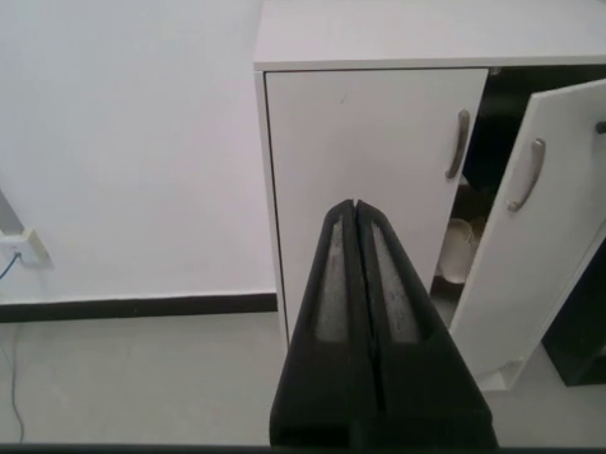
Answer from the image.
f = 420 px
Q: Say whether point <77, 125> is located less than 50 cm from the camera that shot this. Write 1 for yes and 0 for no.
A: 0
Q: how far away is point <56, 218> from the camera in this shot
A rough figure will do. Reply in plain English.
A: From the look of it, point <56, 218> is 78 cm from the camera.
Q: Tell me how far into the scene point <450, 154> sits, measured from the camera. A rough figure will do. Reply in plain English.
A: The estimated depth of point <450, 154> from the camera is 44 cm.
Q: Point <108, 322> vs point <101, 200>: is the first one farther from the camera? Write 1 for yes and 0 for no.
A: 1
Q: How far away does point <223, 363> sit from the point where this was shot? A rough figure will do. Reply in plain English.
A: From the look of it, point <223, 363> is 89 cm from the camera.
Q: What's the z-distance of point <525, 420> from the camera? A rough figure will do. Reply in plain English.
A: The distance from the camera to point <525, 420> is 79 cm.
